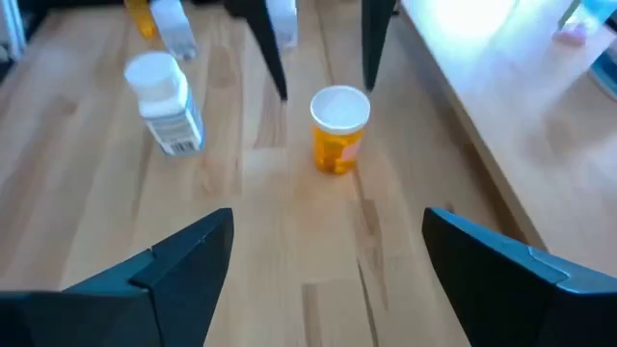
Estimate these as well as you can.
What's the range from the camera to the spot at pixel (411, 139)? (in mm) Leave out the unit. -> 297
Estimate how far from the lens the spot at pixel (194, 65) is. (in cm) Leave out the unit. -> 36.8
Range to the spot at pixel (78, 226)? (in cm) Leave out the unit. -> 25.5
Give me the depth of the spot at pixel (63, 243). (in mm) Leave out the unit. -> 247
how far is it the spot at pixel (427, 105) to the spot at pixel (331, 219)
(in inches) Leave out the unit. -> 6.4
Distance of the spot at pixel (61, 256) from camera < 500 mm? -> Yep
